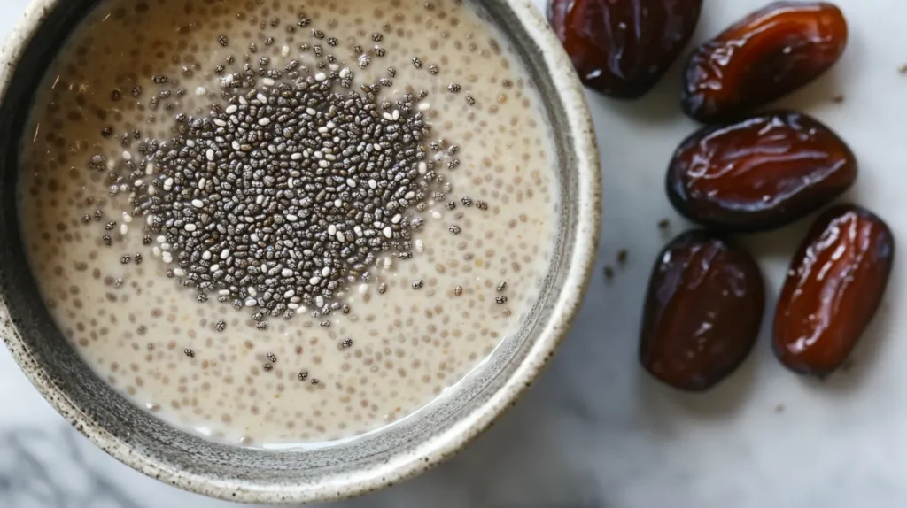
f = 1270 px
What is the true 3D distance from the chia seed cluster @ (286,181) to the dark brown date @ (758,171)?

approx. 9.8 centimeters

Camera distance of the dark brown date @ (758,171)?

approx. 26.5 centimeters

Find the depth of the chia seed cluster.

approx. 25.4 centimeters

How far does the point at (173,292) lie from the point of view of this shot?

approx. 25.5 centimeters

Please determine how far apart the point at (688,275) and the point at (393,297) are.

approx. 6.3 centimeters

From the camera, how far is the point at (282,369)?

approx. 25.5 centimeters

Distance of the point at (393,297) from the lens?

approx. 25.3 centimeters

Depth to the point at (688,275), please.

approx. 26.7 centimeters

